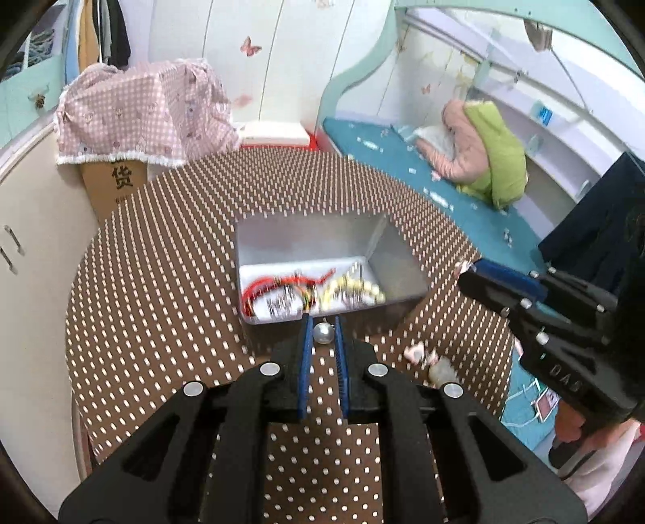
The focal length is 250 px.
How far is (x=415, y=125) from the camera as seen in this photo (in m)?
1.585

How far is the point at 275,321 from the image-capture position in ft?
0.469

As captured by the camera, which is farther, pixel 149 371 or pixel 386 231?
pixel 386 231

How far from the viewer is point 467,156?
1.058m

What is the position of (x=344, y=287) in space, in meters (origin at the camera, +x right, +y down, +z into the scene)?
(0.023, 0.028, 0.249)

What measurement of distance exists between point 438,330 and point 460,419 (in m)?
0.216

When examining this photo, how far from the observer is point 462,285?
0.143 meters

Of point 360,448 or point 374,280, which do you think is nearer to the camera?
point 360,448

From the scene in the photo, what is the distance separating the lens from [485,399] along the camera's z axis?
0.189m

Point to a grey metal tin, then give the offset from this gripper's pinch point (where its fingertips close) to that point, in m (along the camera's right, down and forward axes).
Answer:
(318, 229), offset (-0.004, -0.063, 0.098)

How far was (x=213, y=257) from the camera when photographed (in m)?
0.246

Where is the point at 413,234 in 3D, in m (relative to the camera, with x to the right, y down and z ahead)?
(0.133, -0.037, 0.343)

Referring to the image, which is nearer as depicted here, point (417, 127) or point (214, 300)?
point (214, 300)

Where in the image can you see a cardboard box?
[113, 183]

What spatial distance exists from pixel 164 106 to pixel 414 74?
61.00 inches

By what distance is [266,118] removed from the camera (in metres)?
1.364

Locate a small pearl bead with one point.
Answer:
(323, 333)

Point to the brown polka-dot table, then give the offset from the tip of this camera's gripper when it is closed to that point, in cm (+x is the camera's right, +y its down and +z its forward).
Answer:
(161,282), offset (-16.2, -1.2, 8.0)

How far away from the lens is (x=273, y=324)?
0.473 feet

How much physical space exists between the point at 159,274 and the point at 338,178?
12.23 inches

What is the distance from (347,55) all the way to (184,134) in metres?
1.063
